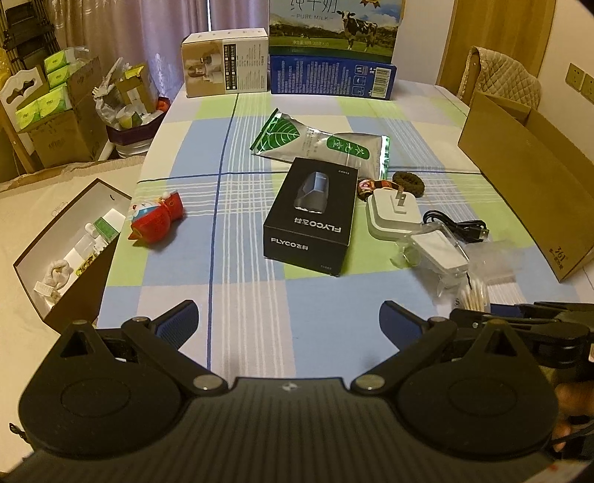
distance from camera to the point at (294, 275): 268 mm
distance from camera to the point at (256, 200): 336 mm
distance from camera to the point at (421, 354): 69 mm
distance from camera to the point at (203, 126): 448 mm
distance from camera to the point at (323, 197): 278 mm
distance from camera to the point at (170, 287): 251 mm
